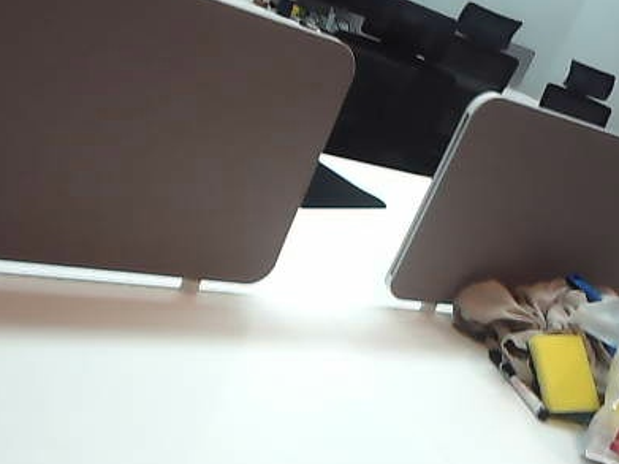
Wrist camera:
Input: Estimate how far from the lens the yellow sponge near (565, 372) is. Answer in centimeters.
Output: 94.5 cm.
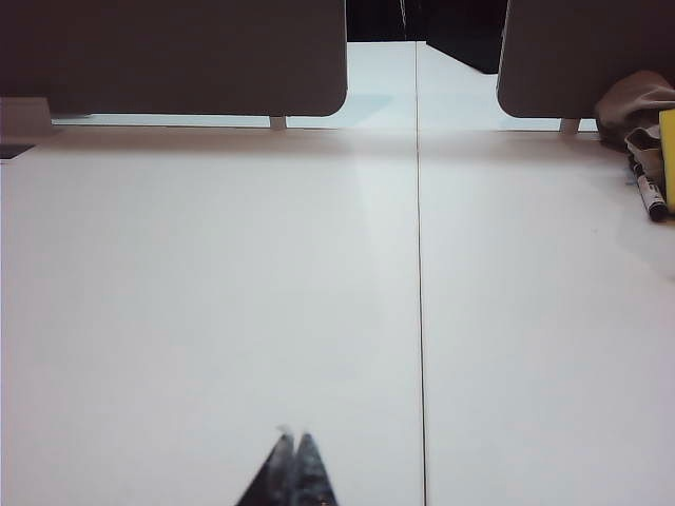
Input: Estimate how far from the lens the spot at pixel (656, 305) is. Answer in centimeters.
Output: 34.2 cm.
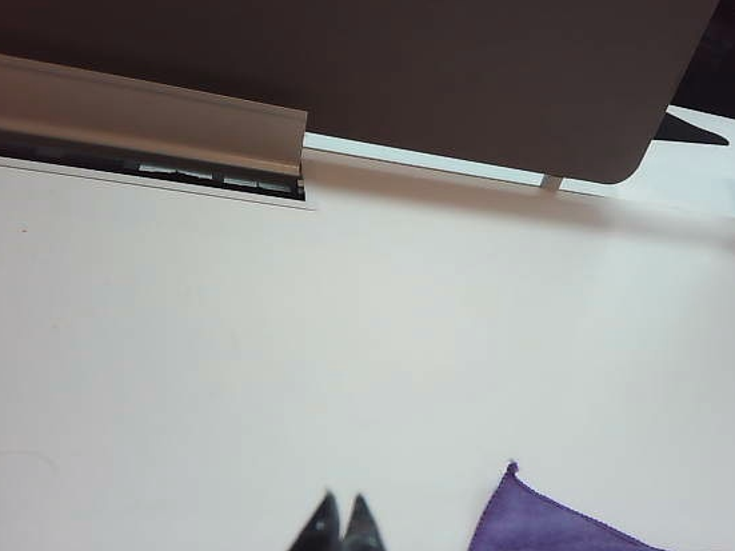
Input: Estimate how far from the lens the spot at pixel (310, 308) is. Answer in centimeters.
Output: 42.1 cm.
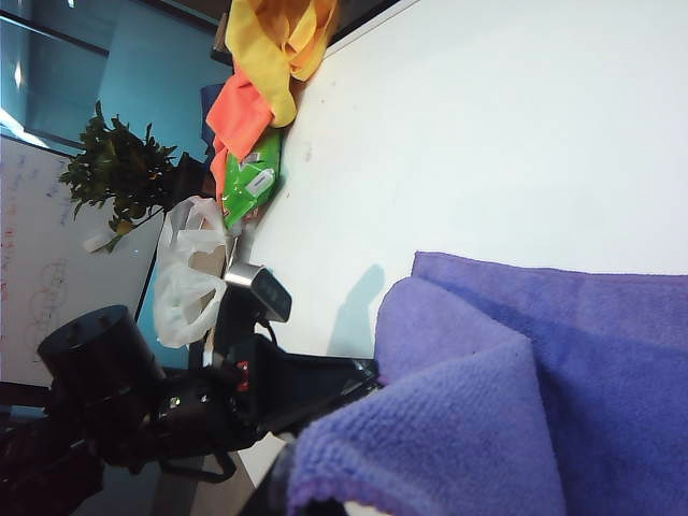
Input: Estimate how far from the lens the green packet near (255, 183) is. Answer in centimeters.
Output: 72.2 cm.
